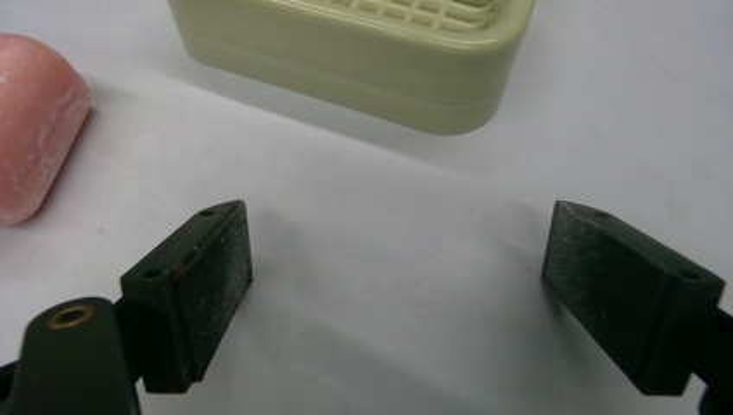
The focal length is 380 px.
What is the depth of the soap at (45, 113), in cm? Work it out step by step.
True size ≈ 4.4 cm
Edges: (45, 45), (45, 197)
Size in the image = 197 - 45 = 152 px
Distance = focal length * true size / size in the image = 380 * 4.4 / 152 = 11.0 cm
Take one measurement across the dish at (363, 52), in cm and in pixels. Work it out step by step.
True size ≈ 10.4 cm
Edges: (211, 67), (512, 67)
Size in the image = 512 - 211 = 301 px
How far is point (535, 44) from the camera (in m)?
0.145
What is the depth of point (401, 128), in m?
0.125
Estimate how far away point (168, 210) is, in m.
0.111
